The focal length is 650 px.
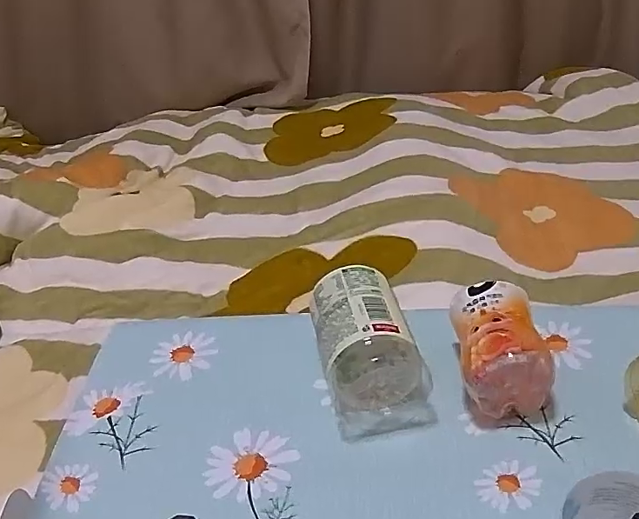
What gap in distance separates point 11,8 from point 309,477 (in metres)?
1.491

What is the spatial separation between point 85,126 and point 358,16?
0.722 metres

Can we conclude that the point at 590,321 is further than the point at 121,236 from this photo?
No

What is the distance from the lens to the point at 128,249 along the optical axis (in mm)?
976

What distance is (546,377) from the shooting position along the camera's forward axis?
380mm

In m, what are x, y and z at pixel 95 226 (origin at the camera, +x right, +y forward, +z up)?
(-0.366, 1.017, 0.063)

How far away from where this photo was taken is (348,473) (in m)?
0.377

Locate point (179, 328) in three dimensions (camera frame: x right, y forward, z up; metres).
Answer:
(-0.114, 0.517, -0.053)

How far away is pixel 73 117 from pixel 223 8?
0.491 meters

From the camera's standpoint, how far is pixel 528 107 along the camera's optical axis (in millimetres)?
1351

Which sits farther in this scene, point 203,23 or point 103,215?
point 203,23

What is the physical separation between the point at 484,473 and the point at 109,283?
70.1 cm

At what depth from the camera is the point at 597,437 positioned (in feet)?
1.227

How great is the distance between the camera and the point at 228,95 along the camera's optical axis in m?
1.471

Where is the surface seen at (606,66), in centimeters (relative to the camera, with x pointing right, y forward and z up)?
(71.5, 151.6, 52.7)

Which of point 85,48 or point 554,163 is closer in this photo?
point 554,163

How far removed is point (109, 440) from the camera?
0.419 metres

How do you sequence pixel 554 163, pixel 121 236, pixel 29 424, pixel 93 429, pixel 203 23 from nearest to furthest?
pixel 93 429
pixel 29 424
pixel 121 236
pixel 554 163
pixel 203 23

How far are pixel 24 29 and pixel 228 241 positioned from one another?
93.4cm

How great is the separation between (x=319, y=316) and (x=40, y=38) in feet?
4.481

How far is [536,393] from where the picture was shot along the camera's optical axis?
384mm

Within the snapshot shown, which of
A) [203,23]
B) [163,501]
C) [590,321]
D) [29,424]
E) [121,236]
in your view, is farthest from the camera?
[203,23]

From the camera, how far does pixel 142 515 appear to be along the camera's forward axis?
364 millimetres
